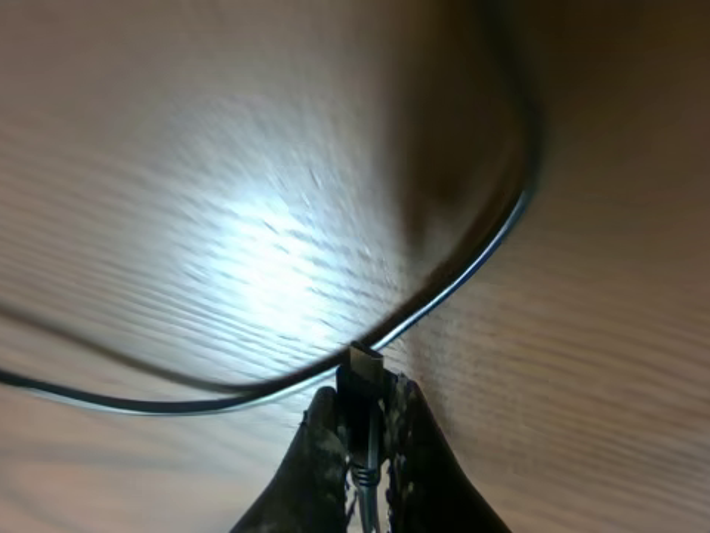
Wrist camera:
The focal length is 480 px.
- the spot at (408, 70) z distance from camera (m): 0.107
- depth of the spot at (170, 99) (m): 0.115
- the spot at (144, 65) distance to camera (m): 0.112
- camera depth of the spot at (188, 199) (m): 0.126
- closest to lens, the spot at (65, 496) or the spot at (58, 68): spot at (58, 68)
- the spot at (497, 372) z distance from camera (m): 0.142
